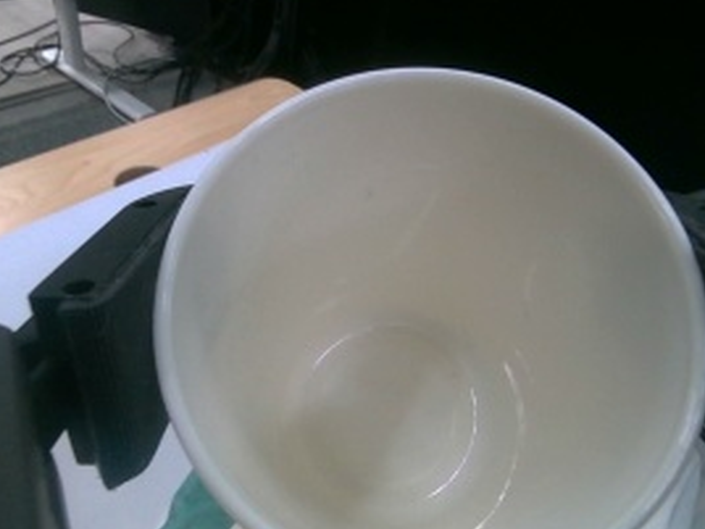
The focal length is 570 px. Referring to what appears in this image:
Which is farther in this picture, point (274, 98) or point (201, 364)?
point (274, 98)

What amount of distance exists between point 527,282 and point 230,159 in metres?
0.060

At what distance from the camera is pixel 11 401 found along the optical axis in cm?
6.3

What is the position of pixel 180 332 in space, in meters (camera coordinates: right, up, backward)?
(-0.024, -0.010, -0.082)

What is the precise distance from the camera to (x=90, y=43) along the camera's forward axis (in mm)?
1980

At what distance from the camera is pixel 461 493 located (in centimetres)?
10.5

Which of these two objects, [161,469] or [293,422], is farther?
[161,469]

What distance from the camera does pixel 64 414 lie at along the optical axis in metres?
0.075

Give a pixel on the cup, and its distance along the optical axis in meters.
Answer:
(432,327), 0.126 meters

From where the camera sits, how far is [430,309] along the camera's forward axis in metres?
0.125

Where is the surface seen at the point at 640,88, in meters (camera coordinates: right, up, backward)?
(0.494, 0.302, -0.955)

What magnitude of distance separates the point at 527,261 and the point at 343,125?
4.3 centimetres

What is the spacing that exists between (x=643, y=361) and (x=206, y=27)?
1872mm

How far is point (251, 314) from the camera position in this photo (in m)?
0.103

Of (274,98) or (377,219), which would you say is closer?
(377,219)

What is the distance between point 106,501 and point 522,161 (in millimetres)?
267

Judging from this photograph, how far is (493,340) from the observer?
117mm

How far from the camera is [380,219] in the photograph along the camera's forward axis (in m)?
0.112
